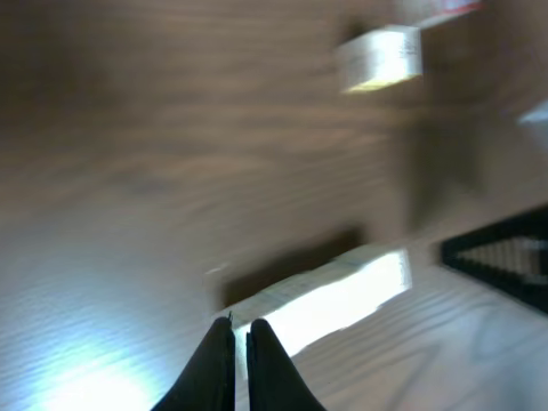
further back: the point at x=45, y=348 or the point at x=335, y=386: The point at x=335, y=386
